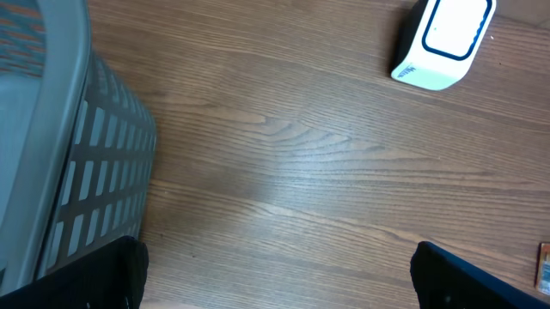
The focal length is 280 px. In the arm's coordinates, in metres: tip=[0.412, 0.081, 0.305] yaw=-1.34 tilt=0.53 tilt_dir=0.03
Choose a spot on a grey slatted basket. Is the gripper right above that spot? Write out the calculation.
Grey slatted basket: at (62, 224)
Going straight down, the gripper lands at: (250, 191)
Error right in the picture ~ -0.116 m
Error up in the picture ~ -0.004 m
Picture right, in the arm's axes = (cos(yaw), sin(yaw)) = (cos(-1.34), sin(-1.34)) = (0.229, -0.973)
Picture up, in the arm's axes = (-sin(yaw), cos(yaw)) = (0.973, 0.229)
Move = error right * picture right + error up * picture up = -0.116 * (0.229, -0.973) + (-0.004) * (0.973, 0.229) = (-0.030, 0.112) m
Goal = tip + move = (0.412, 0.081) + (-0.030, 0.112) = (0.382, 0.193) m
Distance to move = sqrt((-0.030)**2 + 0.112**2) = 0.116 m
Lined up (within 0.02 m)? 0.116 >= 0.02, so no
